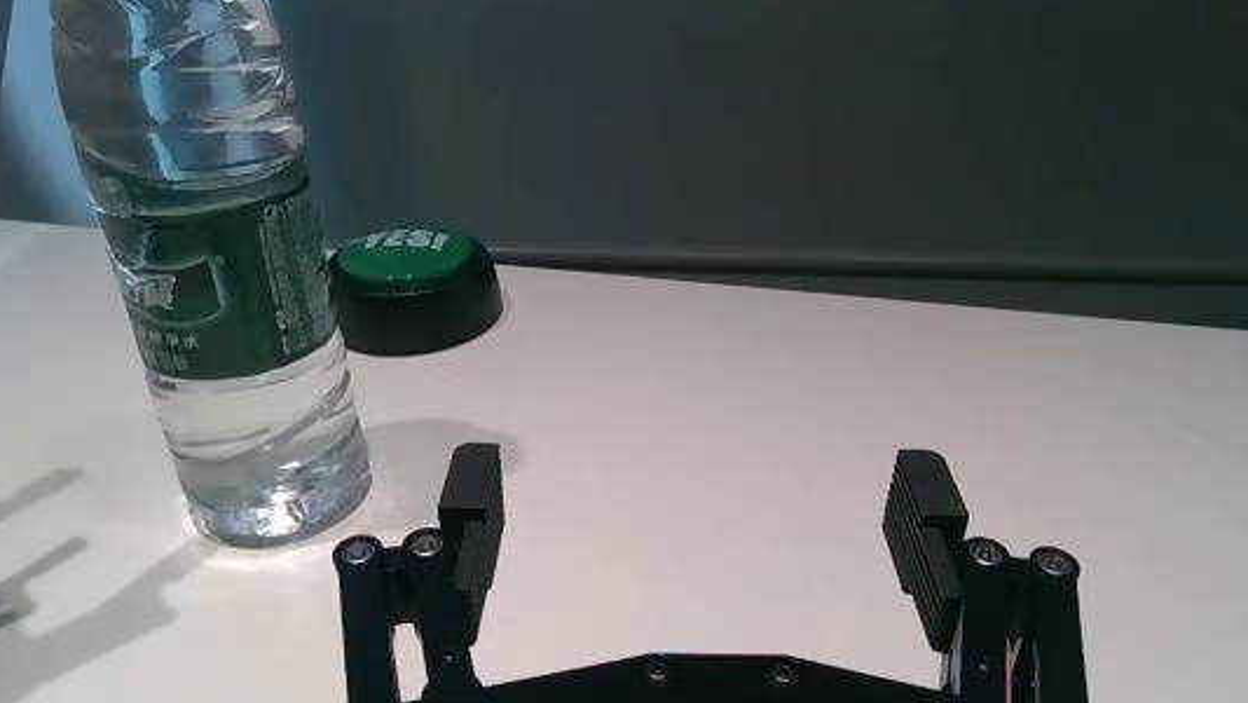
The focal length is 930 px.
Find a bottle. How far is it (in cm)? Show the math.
Pixel: (174, 85)
Opposite edges: (100, 218), (304, 167)
Size in pixels = √((304 − 100)² + (218 − 167)²) = 210 px
Real size ≈ 5.6 cm
Distance from the camera = focal length × real size ÷ size in pixels = 930 × 5.6 ÷ 210 = 24.8 cm
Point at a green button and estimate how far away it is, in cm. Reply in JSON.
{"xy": [399, 261], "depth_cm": 42.9}
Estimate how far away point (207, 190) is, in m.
0.25
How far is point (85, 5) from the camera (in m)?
0.23
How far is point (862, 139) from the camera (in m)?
0.96
